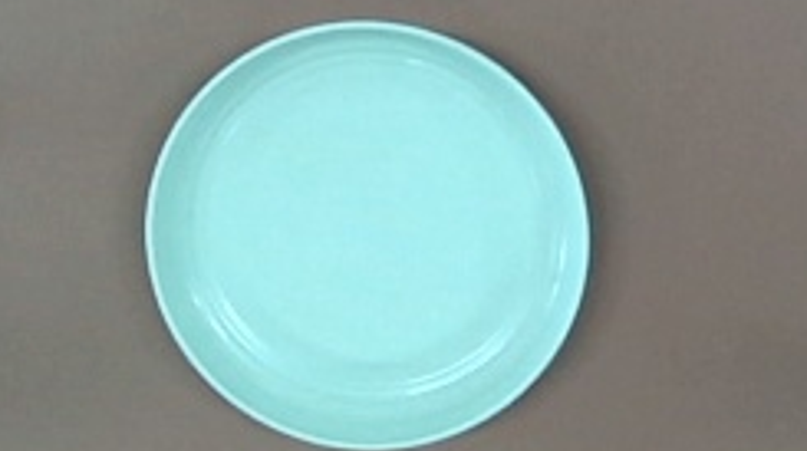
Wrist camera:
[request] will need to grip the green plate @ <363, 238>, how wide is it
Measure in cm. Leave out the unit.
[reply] 20.0
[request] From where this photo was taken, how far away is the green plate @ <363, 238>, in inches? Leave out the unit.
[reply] 23.3
